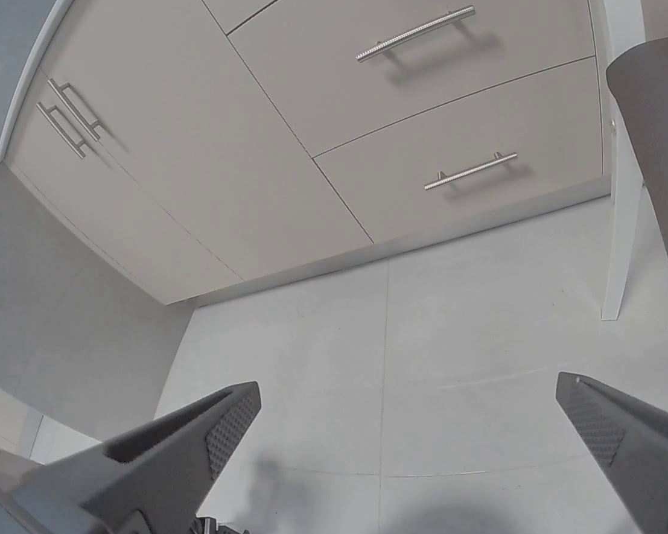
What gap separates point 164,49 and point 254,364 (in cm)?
68.5

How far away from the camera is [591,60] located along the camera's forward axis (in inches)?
10.42

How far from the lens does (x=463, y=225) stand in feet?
2.010

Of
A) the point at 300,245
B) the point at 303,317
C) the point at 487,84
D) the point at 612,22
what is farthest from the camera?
the point at 303,317

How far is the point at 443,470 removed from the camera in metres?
0.412

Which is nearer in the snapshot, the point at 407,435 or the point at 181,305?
the point at 407,435

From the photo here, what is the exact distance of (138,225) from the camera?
71.3 centimetres

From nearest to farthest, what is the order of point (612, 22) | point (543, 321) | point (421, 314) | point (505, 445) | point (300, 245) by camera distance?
1. point (612, 22)
2. point (505, 445)
3. point (543, 321)
4. point (421, 314)
5. point (300, 245)

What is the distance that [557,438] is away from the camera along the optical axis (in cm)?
34.0

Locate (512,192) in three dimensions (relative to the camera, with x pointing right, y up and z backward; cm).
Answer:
(30.2, 12.4, -46.6)

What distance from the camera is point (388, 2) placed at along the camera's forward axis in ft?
0.940

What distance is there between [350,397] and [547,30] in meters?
0.668

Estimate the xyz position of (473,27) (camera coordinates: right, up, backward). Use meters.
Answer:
(0.158, 0.289, -0.285)

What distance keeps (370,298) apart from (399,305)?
0.080 meters

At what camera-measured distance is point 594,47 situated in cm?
25.0

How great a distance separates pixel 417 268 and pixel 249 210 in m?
0.372

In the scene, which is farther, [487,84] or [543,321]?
[543,321]

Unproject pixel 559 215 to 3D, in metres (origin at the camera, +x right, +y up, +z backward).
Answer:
(0.459, 0.100, -0.529)

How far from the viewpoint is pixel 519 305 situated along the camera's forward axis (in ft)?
1.597

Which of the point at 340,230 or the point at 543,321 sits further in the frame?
the point at 340,230

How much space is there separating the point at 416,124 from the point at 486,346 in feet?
1.247

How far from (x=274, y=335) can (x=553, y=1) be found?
85.8 centimetres

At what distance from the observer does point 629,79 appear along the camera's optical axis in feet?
0.321
